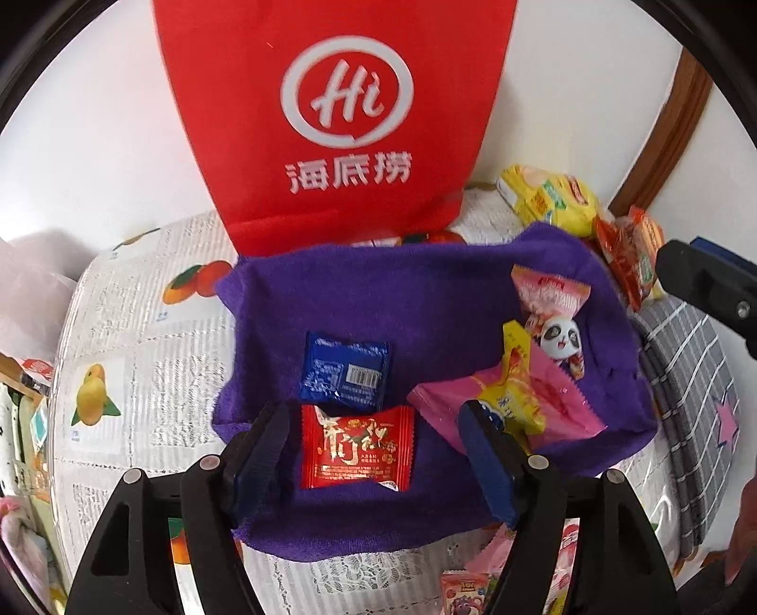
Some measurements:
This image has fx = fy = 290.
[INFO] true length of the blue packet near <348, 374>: 5.8 cm
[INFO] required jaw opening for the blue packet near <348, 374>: 4.1 cm
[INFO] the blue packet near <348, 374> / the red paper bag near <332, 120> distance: 17.2 cm
